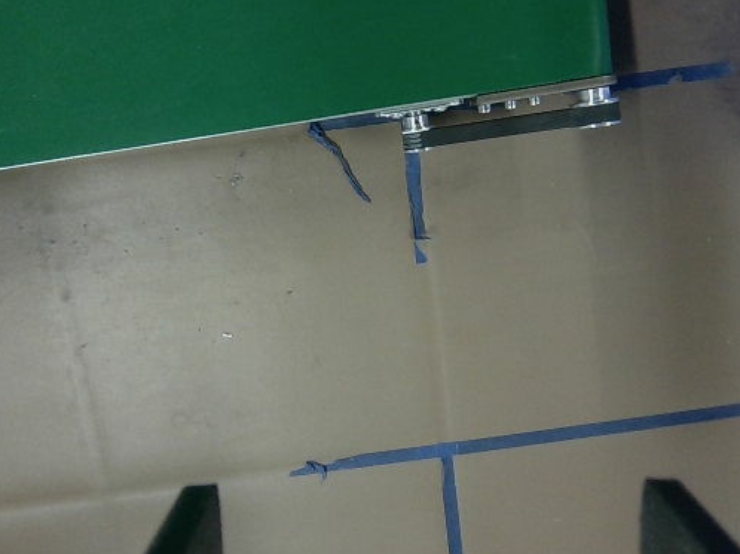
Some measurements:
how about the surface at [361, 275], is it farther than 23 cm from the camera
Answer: Yes.
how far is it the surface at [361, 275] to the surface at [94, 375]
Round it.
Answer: 20 cm.
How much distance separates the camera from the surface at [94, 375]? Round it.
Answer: 49 cm.
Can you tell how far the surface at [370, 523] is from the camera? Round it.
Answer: 52 cm.
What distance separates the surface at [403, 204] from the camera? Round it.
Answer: 47 cm.
